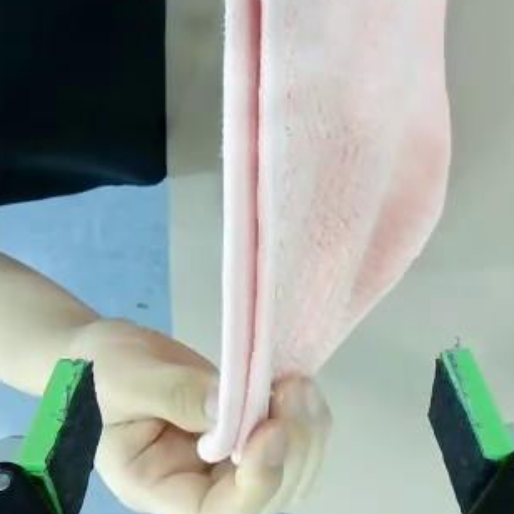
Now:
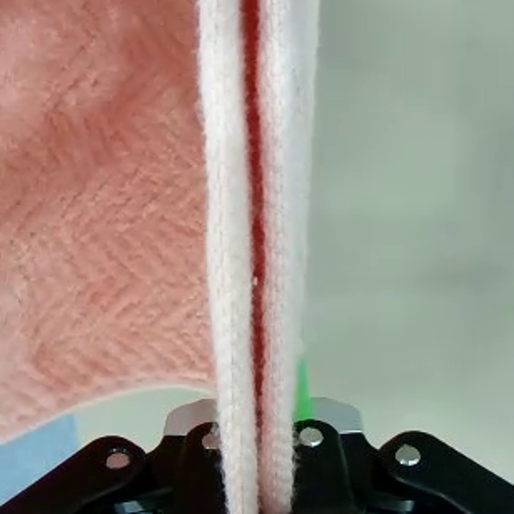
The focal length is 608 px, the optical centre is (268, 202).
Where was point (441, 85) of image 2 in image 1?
[513, 103]
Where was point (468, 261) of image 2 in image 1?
out of view
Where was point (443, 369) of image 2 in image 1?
[507, 359]
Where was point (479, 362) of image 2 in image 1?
out of view
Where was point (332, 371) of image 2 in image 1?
[410, 354]
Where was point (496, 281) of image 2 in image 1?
out of view
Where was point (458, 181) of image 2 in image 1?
out of view
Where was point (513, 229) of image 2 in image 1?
out of view
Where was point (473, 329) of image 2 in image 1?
out of view
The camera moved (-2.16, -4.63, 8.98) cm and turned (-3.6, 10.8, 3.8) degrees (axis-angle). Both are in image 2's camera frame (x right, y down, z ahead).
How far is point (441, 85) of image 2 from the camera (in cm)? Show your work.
Same point in image 1: (513, 103)
Lens distortion: too large to triangulate
Depth ≈ 48.9 cm
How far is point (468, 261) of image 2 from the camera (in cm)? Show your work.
Same point in image 1: out of view, so can't triangulate
Depth ≈ 51.7 cm
